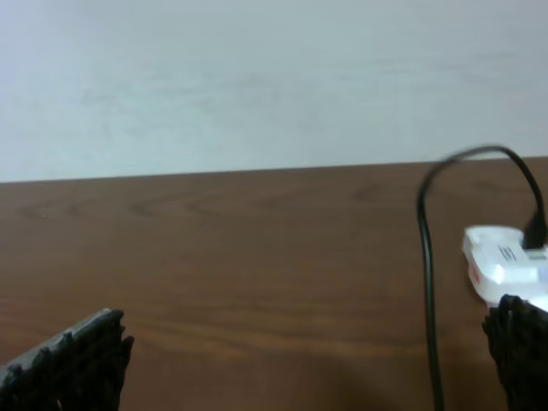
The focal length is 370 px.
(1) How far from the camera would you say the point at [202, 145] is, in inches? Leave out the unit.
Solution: 24.3
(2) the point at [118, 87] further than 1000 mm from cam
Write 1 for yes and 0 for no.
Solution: 0
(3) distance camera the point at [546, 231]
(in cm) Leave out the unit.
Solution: 28.5
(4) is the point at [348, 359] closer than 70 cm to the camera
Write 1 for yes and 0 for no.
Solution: 1
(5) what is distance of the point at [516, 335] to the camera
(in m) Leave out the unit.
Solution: 0.076
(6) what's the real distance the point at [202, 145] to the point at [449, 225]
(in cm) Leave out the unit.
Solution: 39.5
